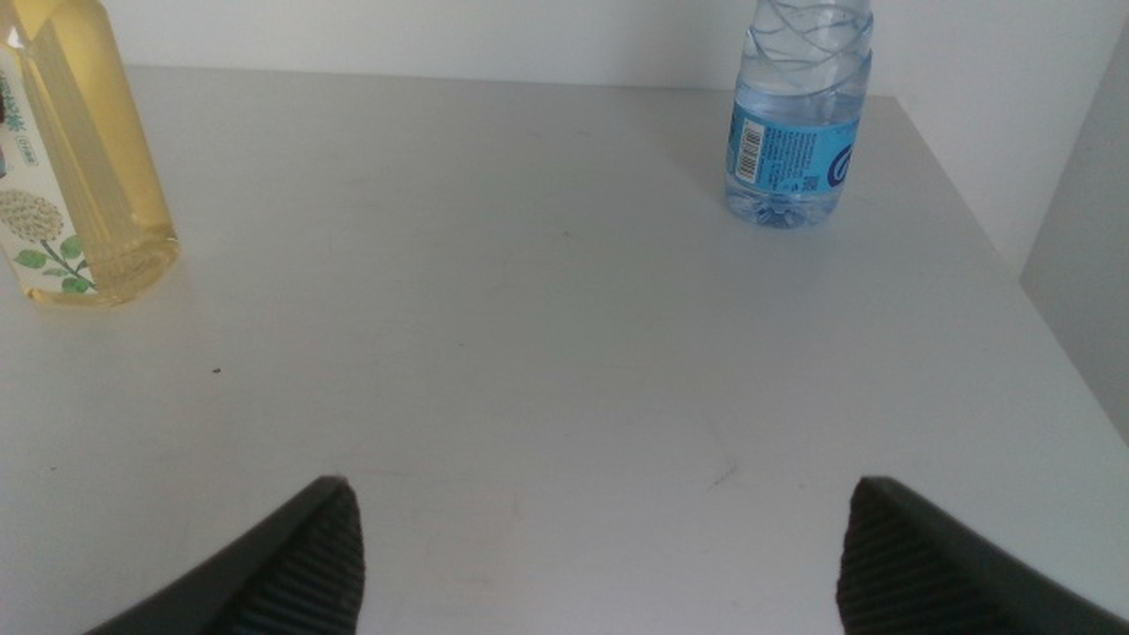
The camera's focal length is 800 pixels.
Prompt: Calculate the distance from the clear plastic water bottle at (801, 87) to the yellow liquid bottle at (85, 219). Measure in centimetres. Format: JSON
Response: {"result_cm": 34.2}

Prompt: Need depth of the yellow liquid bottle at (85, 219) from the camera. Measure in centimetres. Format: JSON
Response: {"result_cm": 35.6}

